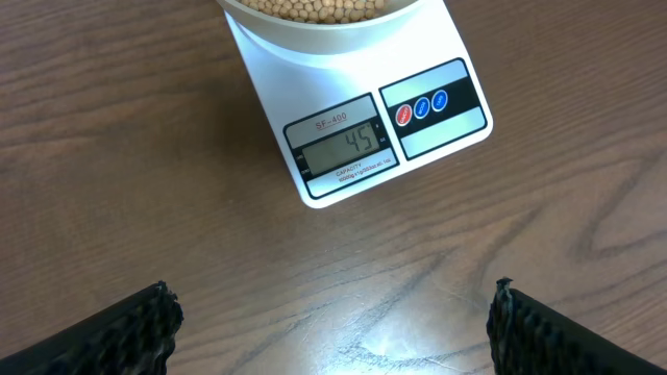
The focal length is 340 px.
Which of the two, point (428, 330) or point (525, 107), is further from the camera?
point (525, 107)

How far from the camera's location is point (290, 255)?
0.243m

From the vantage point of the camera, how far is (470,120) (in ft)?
0.797

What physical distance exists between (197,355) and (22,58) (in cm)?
25.1

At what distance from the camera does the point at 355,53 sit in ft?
0.707

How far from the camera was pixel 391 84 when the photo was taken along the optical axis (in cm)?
23.8

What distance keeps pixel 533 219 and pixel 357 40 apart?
0.189m

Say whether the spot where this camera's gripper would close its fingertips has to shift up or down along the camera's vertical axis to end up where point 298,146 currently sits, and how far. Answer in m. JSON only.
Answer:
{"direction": "up", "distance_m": 0.062}

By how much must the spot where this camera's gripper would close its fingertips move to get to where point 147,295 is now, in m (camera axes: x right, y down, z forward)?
(-0.047, -0.006, -0.009)

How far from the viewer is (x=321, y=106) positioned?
23.4 cm

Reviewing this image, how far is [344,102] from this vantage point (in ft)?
0.773

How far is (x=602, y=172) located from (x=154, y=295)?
0.312m

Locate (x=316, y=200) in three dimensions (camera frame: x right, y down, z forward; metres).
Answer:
(-0.013, 0.009, 0.233)

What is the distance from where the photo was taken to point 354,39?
17.1 cm

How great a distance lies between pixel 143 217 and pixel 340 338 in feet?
0.540

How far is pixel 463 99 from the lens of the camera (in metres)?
0.242

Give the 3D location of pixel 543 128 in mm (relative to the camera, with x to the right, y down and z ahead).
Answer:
(162, -46, 263)

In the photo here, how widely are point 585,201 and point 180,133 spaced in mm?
310

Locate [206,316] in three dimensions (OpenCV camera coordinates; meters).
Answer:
(-0.090, 0.090, 0.236)

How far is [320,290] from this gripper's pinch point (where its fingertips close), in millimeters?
152

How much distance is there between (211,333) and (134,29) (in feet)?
0.759

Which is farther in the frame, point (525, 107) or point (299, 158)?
point (525, 107)

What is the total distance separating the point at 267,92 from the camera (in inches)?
9.13

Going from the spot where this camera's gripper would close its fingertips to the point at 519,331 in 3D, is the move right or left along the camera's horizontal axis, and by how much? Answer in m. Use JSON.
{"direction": "right", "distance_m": 0.048}

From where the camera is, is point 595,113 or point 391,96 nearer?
point 391,96
